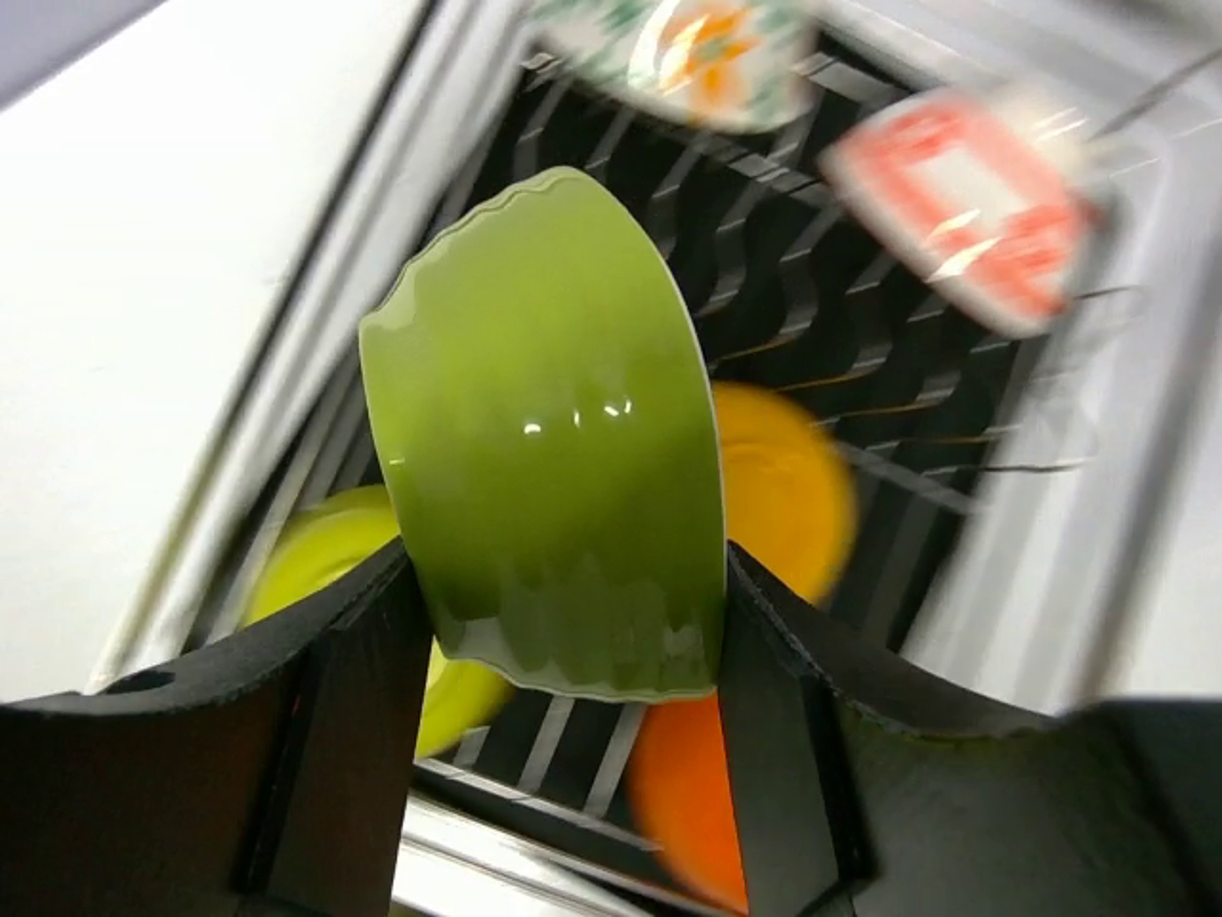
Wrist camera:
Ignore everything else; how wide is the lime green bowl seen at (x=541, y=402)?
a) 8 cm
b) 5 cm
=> b
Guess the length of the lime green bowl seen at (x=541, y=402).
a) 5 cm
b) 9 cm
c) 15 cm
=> b
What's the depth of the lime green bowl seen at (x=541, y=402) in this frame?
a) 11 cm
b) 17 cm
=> a
